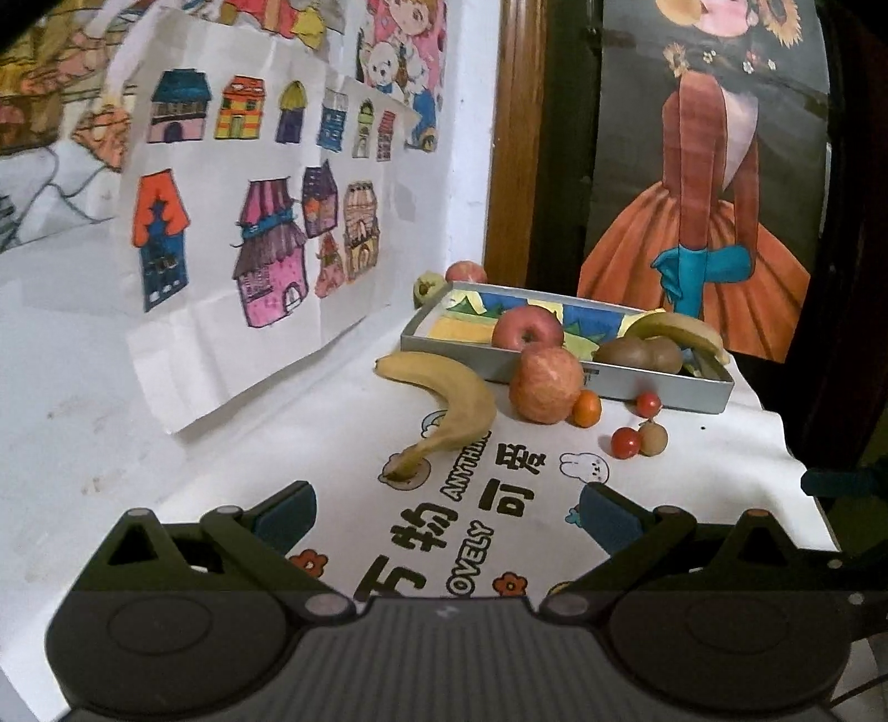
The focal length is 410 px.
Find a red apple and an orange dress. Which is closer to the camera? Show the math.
Red apple: at (519, 327), depth ≈ 38.7 cm
Orange dress: at (753, 314), depth ≈ 77.5 cm
Compare the depths: 38.7 < 77.5
Closer: red apple
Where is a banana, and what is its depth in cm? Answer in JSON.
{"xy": [689, 332], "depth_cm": 40.2}
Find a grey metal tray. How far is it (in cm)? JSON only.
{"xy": [704, 394], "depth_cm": 35.9}
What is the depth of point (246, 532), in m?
0.084
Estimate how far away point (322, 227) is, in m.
0.328
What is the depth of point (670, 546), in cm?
7.5
